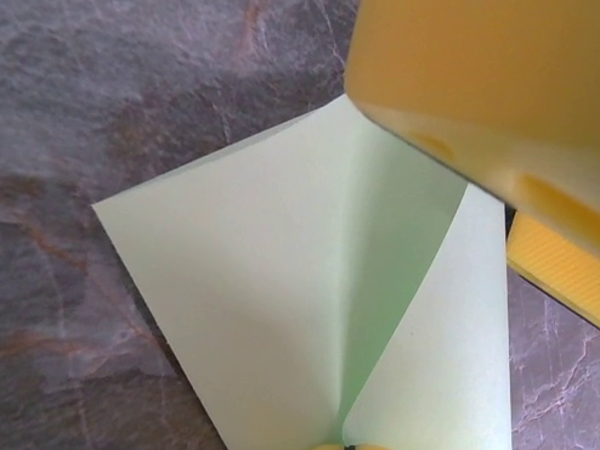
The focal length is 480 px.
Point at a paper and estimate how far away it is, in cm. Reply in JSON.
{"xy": [279, 254], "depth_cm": 8.2}
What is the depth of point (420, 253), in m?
0.102
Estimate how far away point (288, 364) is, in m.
0.085
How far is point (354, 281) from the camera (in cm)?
9.2
